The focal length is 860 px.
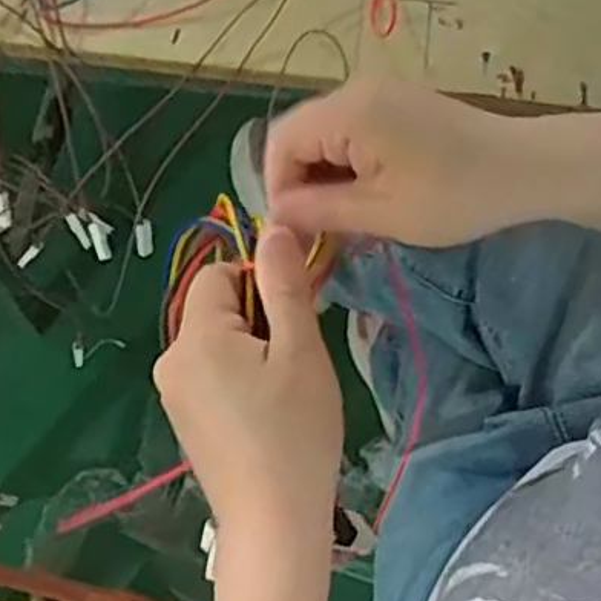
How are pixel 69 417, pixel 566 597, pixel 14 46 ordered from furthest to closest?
pixel 69 417
pixel 14 46
pixel 566 597

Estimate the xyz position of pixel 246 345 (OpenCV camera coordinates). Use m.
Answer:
(-0.021, 0.018, 0.333)

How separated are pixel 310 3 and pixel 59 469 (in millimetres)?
763

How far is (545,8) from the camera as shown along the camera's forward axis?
23.18 inches

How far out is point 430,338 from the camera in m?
0.696

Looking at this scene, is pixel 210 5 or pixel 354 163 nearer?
pixel 354 163

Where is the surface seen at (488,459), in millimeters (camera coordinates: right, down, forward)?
(133, 112, 597)

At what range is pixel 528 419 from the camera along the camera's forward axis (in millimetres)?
591

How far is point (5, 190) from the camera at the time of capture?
607 mm

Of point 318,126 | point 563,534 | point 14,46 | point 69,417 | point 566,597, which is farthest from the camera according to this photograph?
point 69,417

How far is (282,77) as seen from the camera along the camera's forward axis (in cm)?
56.3

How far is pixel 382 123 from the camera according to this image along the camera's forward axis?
1.103ft

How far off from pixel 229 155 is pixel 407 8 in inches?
20.36

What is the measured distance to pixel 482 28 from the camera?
1.886 feet

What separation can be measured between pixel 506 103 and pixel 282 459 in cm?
32.8

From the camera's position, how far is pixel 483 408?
0.631 meters

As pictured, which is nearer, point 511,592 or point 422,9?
point 511,592

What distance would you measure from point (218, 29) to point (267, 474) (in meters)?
0.347

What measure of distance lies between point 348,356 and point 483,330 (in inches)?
22.88

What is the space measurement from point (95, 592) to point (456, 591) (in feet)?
2.454

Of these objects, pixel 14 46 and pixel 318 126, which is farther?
pixel 14 46

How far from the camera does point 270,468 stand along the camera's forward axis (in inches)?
12.98

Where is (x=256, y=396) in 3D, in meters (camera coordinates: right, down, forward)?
(-0.016, 0.037, 0.329)
